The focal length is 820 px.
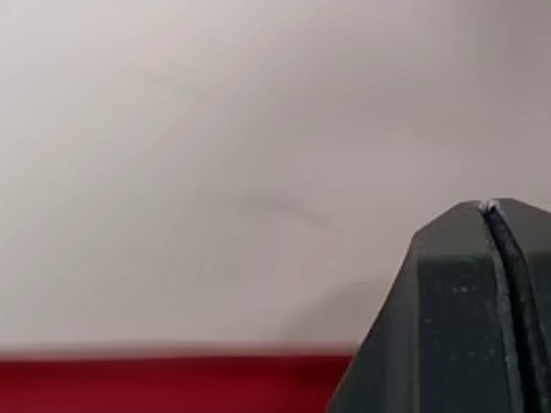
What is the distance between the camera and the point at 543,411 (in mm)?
59

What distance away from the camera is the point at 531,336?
65mm

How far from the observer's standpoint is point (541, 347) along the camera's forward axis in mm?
63

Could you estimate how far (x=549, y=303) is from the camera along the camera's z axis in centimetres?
6.7

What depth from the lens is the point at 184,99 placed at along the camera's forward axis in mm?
166

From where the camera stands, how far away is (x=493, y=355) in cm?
6.3
